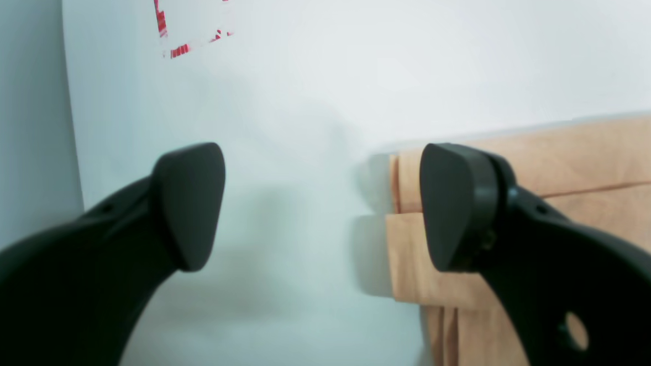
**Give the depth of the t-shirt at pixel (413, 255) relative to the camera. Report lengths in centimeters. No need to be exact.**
It's roughly 18 cm from the lens.

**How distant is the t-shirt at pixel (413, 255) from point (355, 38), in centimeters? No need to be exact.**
Just about 15 cm.

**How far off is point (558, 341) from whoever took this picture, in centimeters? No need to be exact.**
The depth is 6 cm.

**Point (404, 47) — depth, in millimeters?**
Around 196 mm.

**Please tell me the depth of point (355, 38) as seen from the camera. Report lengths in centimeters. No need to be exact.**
Estimated at 21 cm.

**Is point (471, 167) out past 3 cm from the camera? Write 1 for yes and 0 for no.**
1

